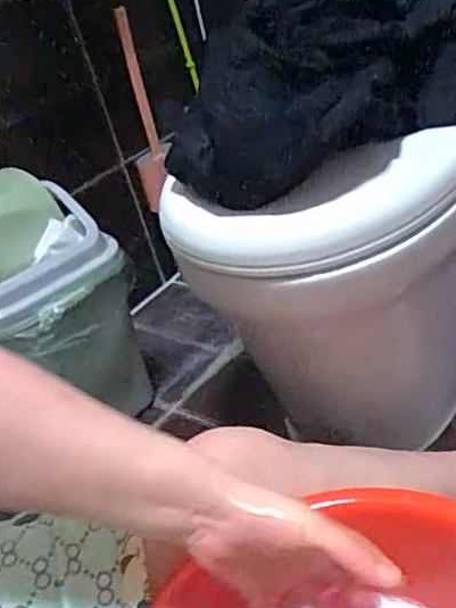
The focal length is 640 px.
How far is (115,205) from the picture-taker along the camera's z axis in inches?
52.78

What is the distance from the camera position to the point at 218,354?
1.206m

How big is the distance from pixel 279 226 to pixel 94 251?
1.279 feet

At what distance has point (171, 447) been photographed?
0.409m

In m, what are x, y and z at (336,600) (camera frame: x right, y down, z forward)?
(0.075, 0.205, 0.431)

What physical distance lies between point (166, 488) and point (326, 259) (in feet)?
0.926

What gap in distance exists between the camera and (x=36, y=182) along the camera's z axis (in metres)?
0.990

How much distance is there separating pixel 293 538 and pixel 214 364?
0.816 meters

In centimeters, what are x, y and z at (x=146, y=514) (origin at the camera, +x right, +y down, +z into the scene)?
(-4.8, 12.8, 39.7)

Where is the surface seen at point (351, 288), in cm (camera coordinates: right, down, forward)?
(18.7, -2.3, 94.2)

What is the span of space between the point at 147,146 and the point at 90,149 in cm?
10.8

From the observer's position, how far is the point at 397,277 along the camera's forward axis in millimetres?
899

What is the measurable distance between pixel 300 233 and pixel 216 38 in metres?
0.976

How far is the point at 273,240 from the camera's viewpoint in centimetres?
60.6

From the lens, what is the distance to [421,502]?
1.591ft

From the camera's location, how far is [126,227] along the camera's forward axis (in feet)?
4.468

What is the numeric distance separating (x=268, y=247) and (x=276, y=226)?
2.1 cm

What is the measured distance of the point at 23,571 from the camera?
1.614 ft
